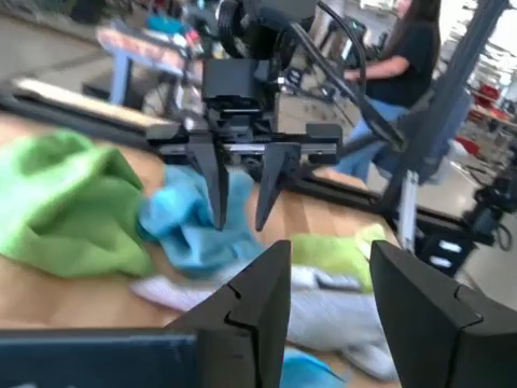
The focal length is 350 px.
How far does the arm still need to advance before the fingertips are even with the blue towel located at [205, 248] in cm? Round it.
Approximately 25 cm.
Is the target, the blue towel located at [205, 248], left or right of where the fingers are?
Easy: left.
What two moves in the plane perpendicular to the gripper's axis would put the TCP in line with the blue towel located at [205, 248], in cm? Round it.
You'd move 12 cm to the left and 13 cm down.
